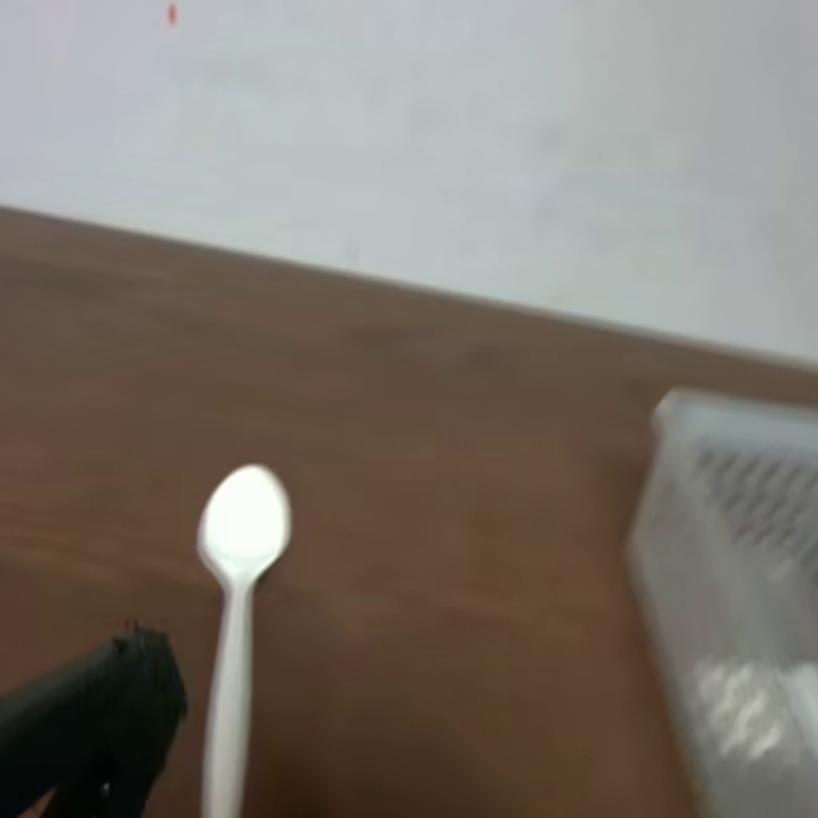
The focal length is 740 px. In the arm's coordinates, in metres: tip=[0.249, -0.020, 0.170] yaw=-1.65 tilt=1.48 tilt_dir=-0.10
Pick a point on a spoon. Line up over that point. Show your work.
Spoon: pixel (248, 512)
Where the gripper would land: below the picture
Offset right in the picture ≈ -0.091 m
Offset up in the picture ≈ 0.214 m
Picture right, in the arm's axes = (cos(yaw), sin(yaw)) = (cos(-1.65), sin(-1.65)) = (-0.079, -0.997)
Picture up, in the arm's axes = (-sin(yaw), cos(yaw)) = (0.997, -0.079)
Move = offset right × picture right + offset up × picture up = -0.091 × (-0.079, -0.997) + 0.214 × (0.997, -0.079) = (0.221, 0.074) m
New position = tip + move = (0.249, -0.020) + (0.221, 0.074) = (0.470, 0.054) m
Distance to move = √(0.221² + 0.074²) = 0.233 m
Already lined up (within 0.02 m)? 0.233 ≥ 0.02, so no
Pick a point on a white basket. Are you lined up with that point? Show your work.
White basket: pixel (805, 544)
Where the gripper would land: below the picture
Offset right in the picture ≈ 0.202 m
Offset up in the picture ≈ 0.248 m
Picture right, in the arm's axes = (cos(yaw), sin(yaw)) = (cos(-1.65), sin(-1.65)) = (-0.079, -0.997)
Picture up, in the arm's axes = (-sin(yaw), cos(yaw)) = (0.997, -0.079)
Move = offset right × picture right + offset up × picture up = 0.202 × (-0.079, -0.997) + 0.248 × (0.997, -0.079) = (0.231, -0.221) m
New position = tip + move = (0.249, -0.020) + (0.231, -0.221) = (0.480, -0.241) m
Distance to move = √(0.231² + (-0.221)²) = 0.320 m
Lined up (within 0.02 m)? 0.320 ≥ 0.02, so no
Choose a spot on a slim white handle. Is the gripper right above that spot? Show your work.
Slim white handle: pixel (228, 723)
Where the gripper would land: below the picture
Offset right in the picture ≈ -0.066 m
Offset up in the picture ≈ 0.107 m
Picture right, in the arm's axes = (cos(yaw), sin(yaw)) = (cos(-1.65), sin(-1.65)) = (-0.079, -0.997)
Picture up, in the arm's axes = (-sin(yaw), cos(yaw)) = (0.997, -0.079)
Move = offset right × picture right + offset up × picture up = -0.066 × (-0.079, -0.997) + 0.107 × (0.997, -0.079) = (0.112, 0.057) m
New position = tip + move = (0.249, -0.020) + (0.112, 0.057) = (0.361, 0.037) m
Distance to move = √(0.112² + 0.057²) = 0.126 m
Lined up (within 0.02 m)? 0.126 ≥ 0.02, so no
